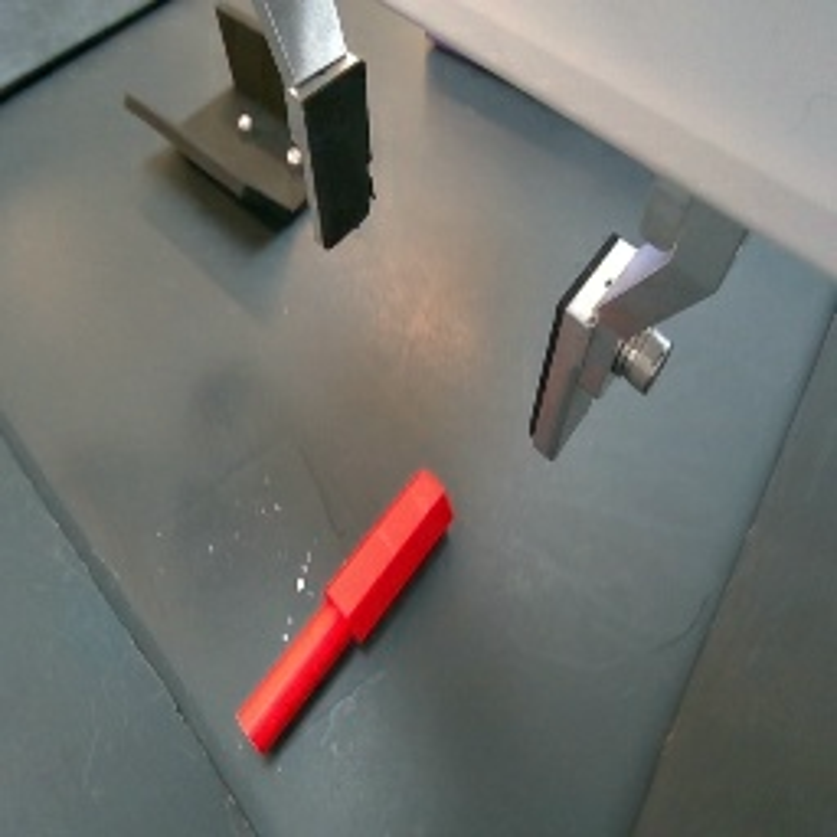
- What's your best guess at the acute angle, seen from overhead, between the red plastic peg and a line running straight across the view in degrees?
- 46°
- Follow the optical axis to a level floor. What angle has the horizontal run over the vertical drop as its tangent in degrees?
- 35°
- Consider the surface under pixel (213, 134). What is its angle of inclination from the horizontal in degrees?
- 1°
